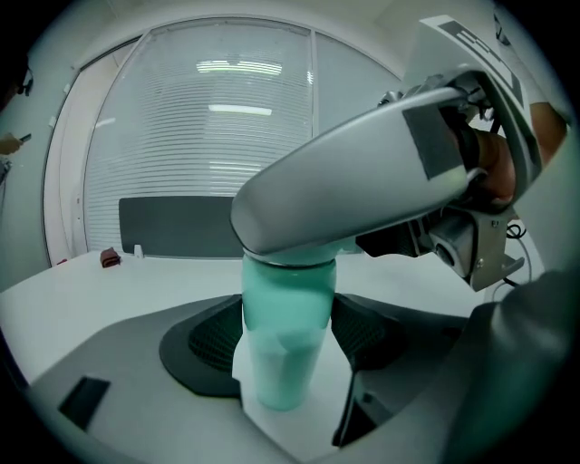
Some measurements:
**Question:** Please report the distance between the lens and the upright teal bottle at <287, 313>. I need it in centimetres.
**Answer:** 6.4 centimeters

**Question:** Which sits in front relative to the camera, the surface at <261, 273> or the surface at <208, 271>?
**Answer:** The surface at <261, 273>

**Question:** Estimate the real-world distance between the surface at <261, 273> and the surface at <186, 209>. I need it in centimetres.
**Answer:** 55.2 centimeters

